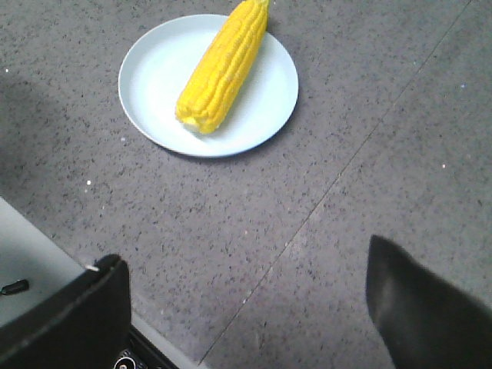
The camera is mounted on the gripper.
How far are you from the plate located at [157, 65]? Measure from the fingertips. (in meters) No need to be exact.
0.35 meters
How deep is the corn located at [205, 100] relative to the fingertips, in the gripper's pointing direction (meters)? No need to be exact.
0.25 meters
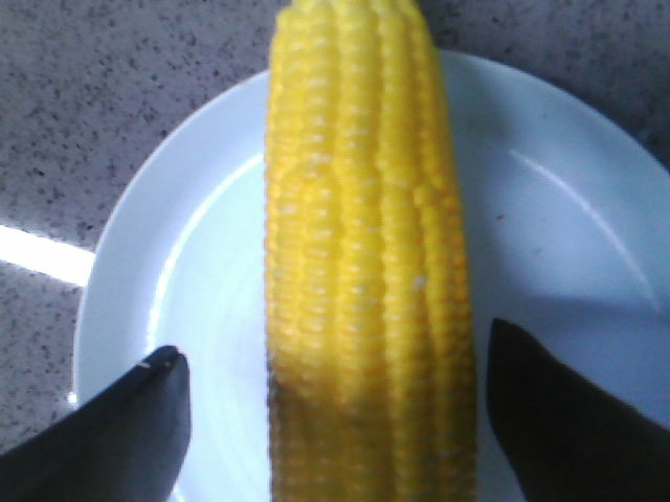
How far are you from the plate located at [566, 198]? Measure from the fingertips. (in meters) No need to be exact.
0.07 meters
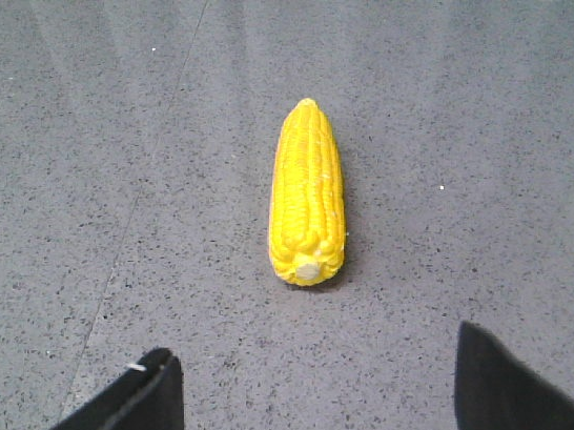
How far are you from the corn? Measure from the fingertips. (in meters) No need to be exact.
0.19 meters
